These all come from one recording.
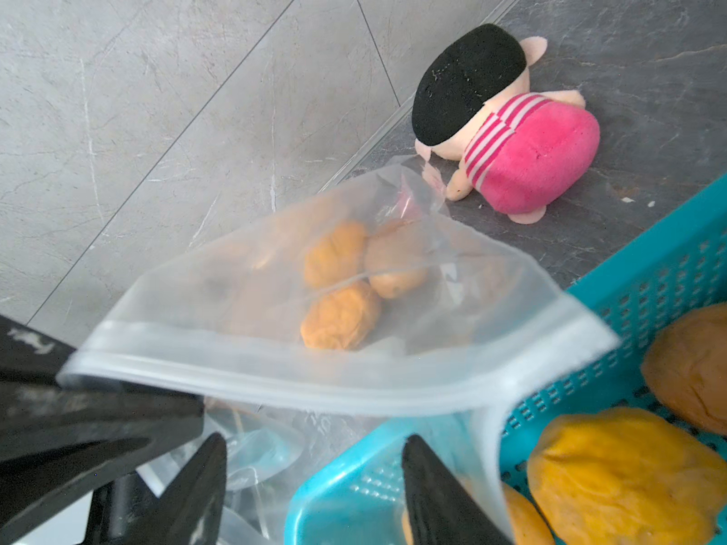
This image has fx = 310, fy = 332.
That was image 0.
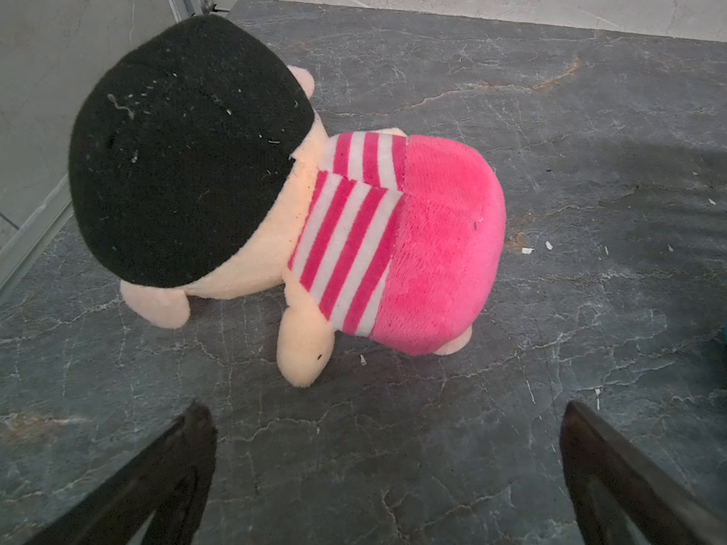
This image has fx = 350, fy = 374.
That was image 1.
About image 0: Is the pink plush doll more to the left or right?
right
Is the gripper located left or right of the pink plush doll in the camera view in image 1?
right
